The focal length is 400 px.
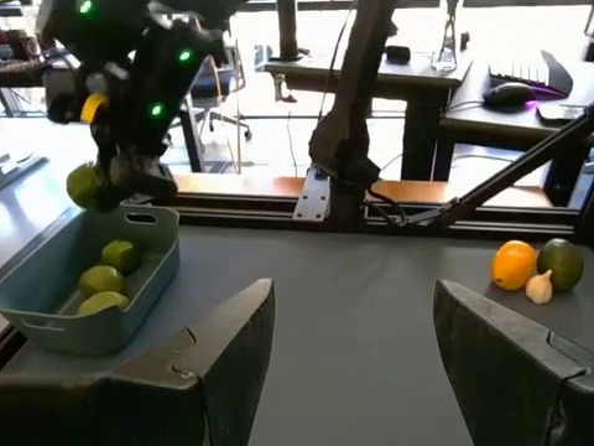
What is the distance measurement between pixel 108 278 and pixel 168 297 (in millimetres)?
76

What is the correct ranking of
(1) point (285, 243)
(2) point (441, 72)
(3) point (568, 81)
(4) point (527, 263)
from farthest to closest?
(3) point (568, 81), (2) point (441, 72), (1) point (285, 243), (4) point (527, 263)

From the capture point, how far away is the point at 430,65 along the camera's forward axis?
2.772 feet

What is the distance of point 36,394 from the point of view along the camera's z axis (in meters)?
0.04

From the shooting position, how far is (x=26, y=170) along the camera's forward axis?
2707mm

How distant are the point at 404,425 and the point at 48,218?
7.743 feet

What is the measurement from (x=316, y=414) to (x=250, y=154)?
2371 mm

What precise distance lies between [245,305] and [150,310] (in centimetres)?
45.8

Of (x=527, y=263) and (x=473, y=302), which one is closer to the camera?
(x=473, y=302)

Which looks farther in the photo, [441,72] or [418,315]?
[441,72]

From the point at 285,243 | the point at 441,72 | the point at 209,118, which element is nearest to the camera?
the point at 285,243

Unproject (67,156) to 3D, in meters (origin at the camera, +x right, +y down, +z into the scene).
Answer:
(-1.579, -0.457, 2.858)

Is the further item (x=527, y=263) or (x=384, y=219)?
(x=384, y=219)

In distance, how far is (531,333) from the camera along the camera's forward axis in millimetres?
70

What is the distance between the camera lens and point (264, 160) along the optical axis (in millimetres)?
2549

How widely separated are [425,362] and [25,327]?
1.383 ft

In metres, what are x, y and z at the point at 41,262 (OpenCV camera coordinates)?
(-0.305, 0.047, 0.495)

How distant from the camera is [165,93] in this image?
38.0cm

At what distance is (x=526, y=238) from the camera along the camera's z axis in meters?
0.56

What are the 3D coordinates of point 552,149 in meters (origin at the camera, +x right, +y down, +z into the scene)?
(0.326, -0.094, 0.489)

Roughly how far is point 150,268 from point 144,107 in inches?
10.18

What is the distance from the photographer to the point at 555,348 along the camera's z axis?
0.06 m

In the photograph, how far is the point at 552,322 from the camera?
17.46 inches
